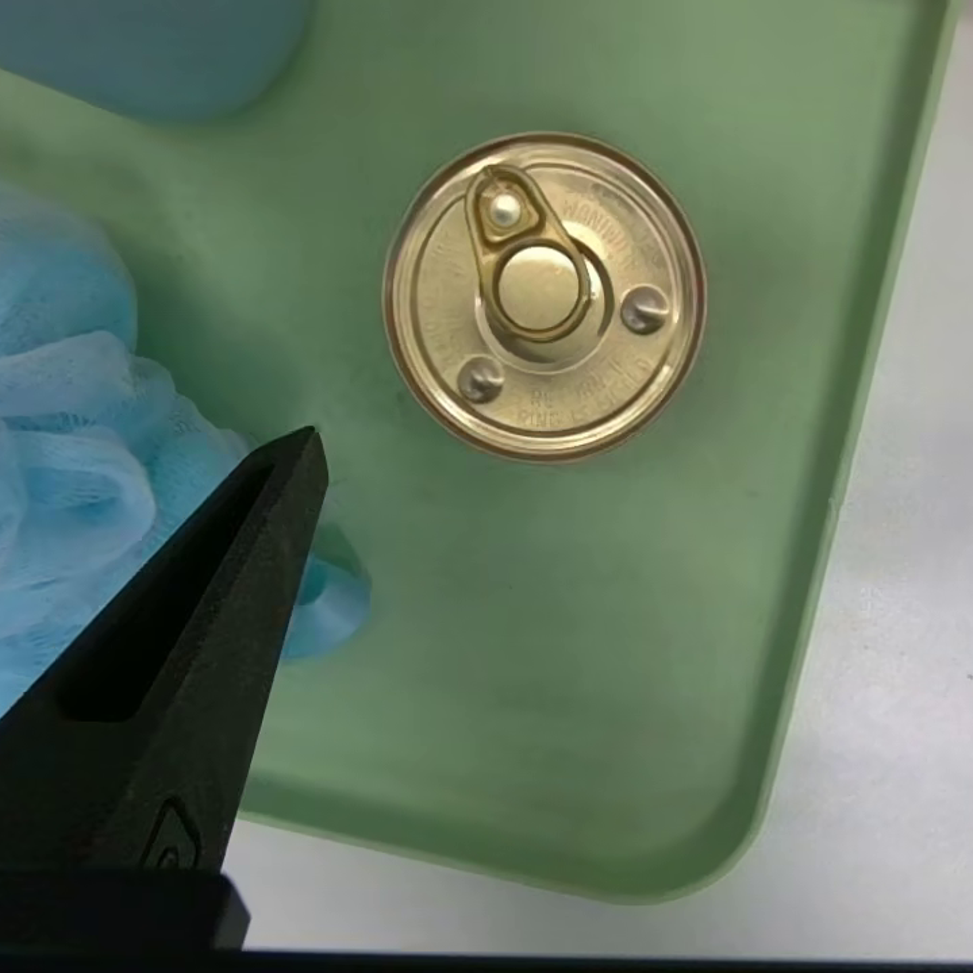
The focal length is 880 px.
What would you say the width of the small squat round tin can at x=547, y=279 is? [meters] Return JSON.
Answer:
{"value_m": 0.066}
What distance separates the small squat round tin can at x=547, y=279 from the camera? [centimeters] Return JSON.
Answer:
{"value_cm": 17.8}
